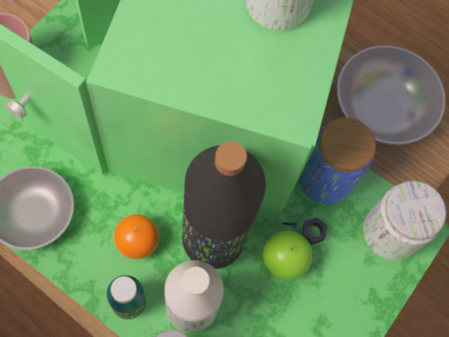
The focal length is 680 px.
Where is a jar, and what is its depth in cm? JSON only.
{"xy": [404, 220], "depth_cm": 85.6}
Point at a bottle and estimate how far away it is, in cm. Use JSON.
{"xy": [221, 203], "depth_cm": 69.8}
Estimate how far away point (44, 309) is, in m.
1.516
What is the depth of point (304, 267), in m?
0.894
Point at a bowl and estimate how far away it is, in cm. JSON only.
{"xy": [391, 94], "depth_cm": 104.6}
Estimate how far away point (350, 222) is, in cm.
97.0
